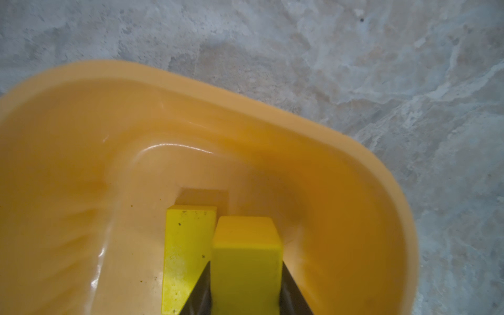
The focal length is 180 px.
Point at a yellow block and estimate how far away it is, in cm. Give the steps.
Position in the image: (247, 250)
Endpoints: (210, 265), (282, 265)
Size in pixels = 282 - 210 = 72 px
Physical size ≈ 2.9 cm
Distance from the camera = focal length * physical size / size in pixels = 180 * 2.9 / 72 = 7.2 cm
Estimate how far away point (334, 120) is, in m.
0.128
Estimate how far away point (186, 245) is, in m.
0.104
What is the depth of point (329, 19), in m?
0.132
